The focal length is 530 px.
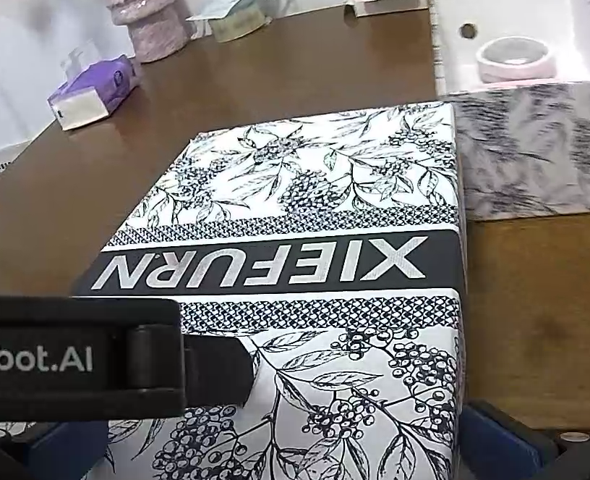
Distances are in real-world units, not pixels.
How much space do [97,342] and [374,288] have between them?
0.10 m

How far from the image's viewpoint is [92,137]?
727 millimetres

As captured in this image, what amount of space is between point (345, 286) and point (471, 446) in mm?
60

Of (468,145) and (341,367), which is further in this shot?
(468,145)

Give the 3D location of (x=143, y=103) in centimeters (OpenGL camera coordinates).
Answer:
(-22.4, 20.5, -76.1)

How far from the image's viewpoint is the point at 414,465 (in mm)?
105

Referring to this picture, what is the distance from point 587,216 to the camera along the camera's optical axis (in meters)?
0.33

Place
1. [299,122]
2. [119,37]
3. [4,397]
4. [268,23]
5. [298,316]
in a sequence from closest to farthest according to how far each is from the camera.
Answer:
[4,397]
[298,316]
[299,122]
[268,23]
[119,37]

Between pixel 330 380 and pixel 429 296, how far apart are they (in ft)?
0.12

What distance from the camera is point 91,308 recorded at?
0.07 m

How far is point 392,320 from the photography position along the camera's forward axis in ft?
0.46

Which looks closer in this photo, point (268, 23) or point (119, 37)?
point (268, 23)

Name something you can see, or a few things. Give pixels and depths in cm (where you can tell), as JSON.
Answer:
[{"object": "pale pink ring-shaped roll", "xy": [516, 59]}, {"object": "open matching box", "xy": [562, 151], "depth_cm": 30.2}]

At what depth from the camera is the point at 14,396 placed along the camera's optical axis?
0.192 ft

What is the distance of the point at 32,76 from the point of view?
118.4 cm

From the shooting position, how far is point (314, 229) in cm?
18.2

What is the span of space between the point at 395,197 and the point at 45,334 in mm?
143

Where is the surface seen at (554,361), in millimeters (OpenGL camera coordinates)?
(140, -63, -259)
